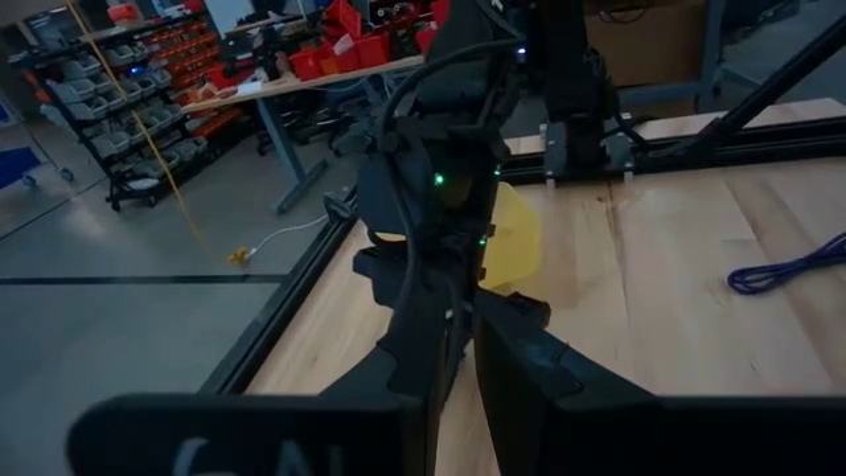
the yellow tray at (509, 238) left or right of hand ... right
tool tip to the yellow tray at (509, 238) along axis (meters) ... 0.363
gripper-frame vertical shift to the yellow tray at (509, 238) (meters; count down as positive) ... 0.107
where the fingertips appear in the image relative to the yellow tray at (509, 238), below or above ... below
